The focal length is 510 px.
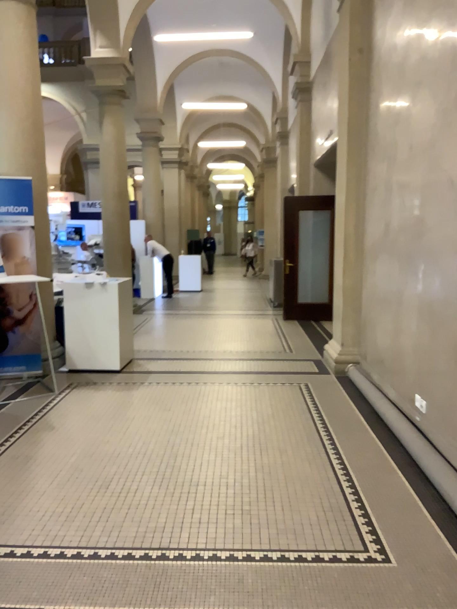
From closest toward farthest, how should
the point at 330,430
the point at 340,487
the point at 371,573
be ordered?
the point at 371,573 < the point at 340,487 < the point at 330,430

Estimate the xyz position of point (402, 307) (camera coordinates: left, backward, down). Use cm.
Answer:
(-140, -409, 7)

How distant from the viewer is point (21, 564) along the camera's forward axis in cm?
228

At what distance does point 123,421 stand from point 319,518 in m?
1.89

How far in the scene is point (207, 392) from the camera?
4.76m

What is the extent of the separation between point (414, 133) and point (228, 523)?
2.97 meters

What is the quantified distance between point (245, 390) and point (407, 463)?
6.13ft

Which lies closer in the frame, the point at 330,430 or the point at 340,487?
the point at 340,487

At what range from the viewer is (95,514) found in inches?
106

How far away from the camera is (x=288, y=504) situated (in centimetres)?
280

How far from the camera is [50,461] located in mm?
3328

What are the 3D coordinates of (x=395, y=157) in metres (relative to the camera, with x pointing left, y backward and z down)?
(-1.40, -4.26, -1.18)

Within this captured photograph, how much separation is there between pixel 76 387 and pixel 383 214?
3.32m

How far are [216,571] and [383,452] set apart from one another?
166 cm

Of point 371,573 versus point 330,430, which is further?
point 330,430

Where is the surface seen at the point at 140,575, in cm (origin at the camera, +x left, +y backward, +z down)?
(38, -221, 120)

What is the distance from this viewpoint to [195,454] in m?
3.41

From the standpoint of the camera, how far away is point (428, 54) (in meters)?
3.50

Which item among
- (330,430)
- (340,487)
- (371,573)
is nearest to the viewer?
(371,573)

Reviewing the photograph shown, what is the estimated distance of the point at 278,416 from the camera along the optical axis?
13.6 feet

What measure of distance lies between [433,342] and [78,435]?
2.60 m

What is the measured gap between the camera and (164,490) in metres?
2.94
